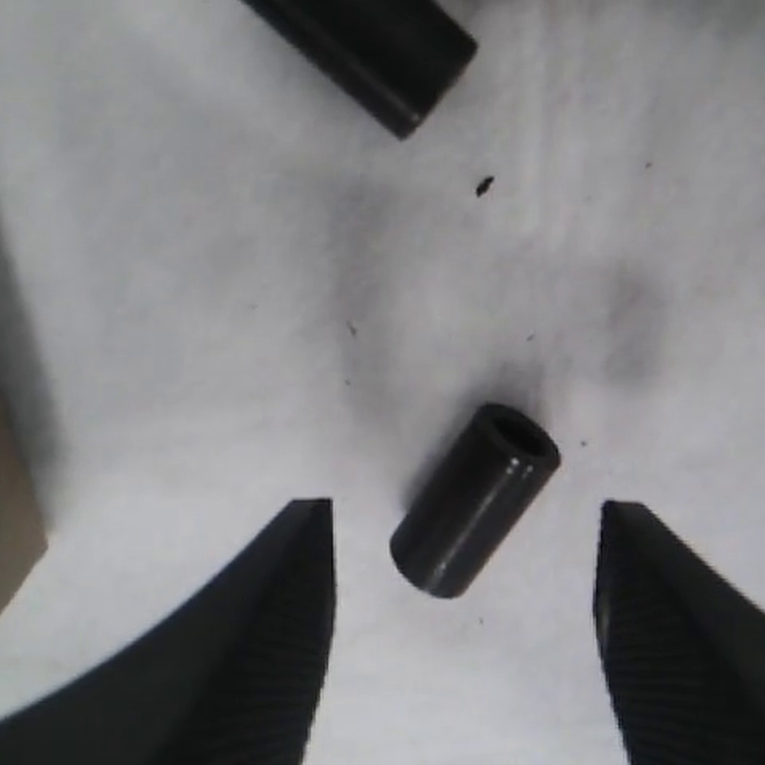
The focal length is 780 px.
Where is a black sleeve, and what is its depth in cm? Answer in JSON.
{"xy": [475, 499], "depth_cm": 14.3}
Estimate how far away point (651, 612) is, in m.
0.092
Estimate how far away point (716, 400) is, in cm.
14.9
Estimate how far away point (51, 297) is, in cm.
14.1
